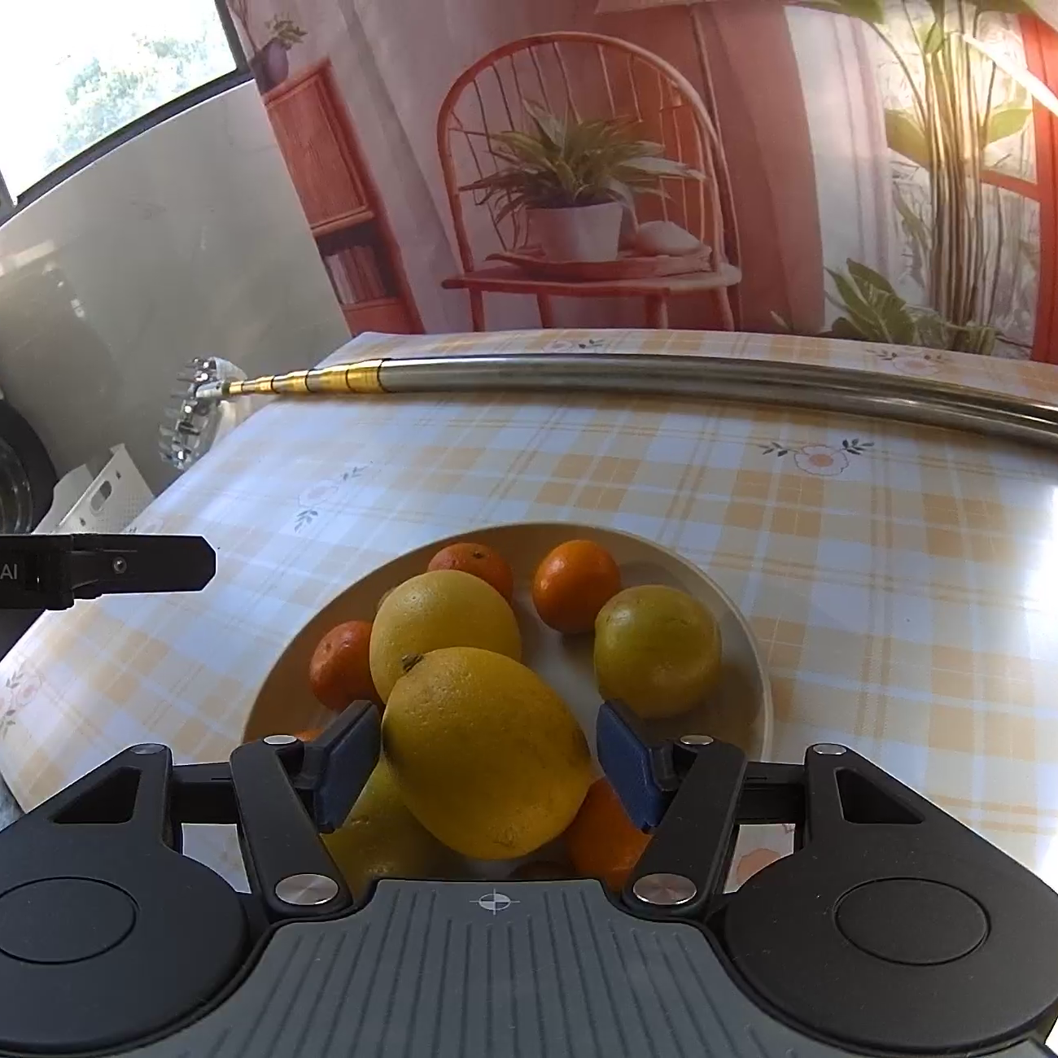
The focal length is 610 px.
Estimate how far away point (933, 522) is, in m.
0.241
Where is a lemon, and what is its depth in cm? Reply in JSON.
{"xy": [490, 758], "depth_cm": 11.2}
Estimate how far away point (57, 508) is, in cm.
113.3
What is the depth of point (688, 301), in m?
0.726
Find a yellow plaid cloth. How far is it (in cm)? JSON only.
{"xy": [951, 604], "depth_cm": 20.6}
